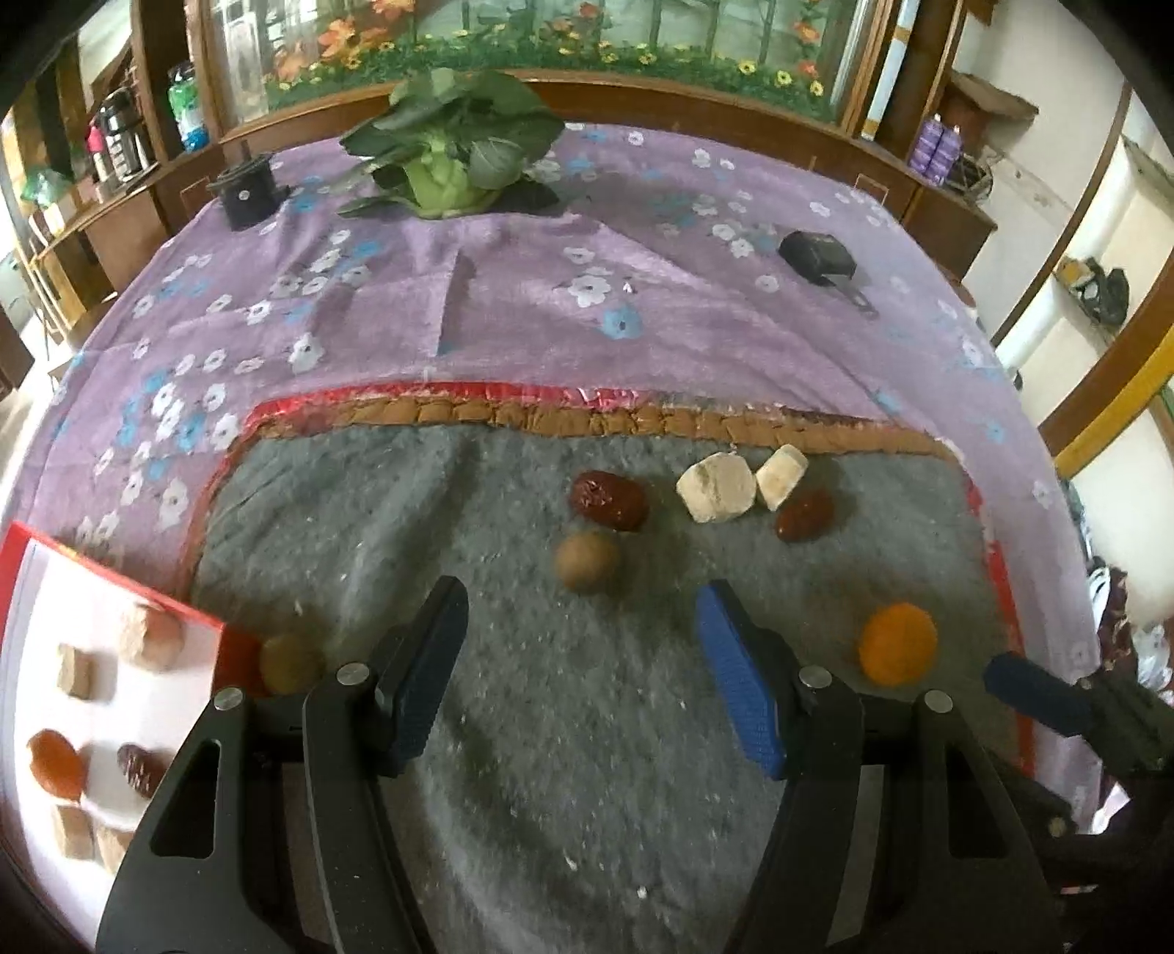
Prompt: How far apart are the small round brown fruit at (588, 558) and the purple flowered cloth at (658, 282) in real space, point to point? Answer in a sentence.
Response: The distance is about 0.166 metres.

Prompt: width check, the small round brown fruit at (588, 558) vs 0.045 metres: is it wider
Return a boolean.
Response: false

